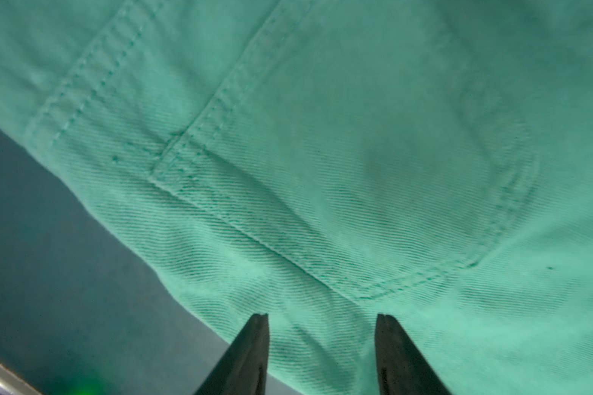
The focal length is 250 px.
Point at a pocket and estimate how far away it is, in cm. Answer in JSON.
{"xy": [355, 149], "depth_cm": 11.7}
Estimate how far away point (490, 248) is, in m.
0.122
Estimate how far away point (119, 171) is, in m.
0.109
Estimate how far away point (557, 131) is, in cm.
11.4
